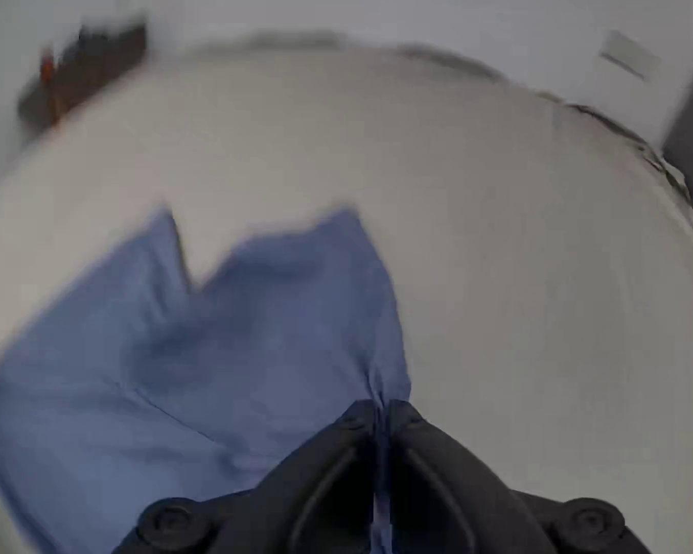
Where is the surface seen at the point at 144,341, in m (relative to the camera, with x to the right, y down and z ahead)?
(-0.173, 0.052, 0.207)

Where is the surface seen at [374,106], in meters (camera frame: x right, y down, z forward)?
(0.041, -0.294, 0.445)

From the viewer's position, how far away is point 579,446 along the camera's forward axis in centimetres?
13.5

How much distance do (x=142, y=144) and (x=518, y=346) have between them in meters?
0.648

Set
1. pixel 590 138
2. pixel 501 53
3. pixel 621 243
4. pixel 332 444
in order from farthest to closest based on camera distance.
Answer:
pixel 501 53 > pixel 590 138 > pixel 621 243 > pixel 332 444

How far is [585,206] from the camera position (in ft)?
0.948

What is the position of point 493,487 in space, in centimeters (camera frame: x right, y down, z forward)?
(3.4, 5.1, 5.1)

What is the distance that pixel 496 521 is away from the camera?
0.040 meters

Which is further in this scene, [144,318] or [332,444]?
[144,318]

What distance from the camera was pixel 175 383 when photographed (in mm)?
190

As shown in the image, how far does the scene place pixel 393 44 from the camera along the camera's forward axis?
2.395 ft

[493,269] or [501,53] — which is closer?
[493,269]

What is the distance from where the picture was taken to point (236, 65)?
730 mm

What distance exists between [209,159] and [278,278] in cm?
24.9

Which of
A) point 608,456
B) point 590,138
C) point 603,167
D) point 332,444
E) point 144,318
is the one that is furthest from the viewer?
point 590,138

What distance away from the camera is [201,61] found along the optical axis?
89.5 cm

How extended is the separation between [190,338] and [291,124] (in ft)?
1.137

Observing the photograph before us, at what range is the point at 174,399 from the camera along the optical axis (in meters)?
0.182

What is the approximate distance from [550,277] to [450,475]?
0.237 m

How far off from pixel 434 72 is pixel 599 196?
0.558 m

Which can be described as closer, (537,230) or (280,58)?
(537,230)

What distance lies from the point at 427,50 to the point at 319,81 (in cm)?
44.1

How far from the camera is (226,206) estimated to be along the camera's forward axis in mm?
295
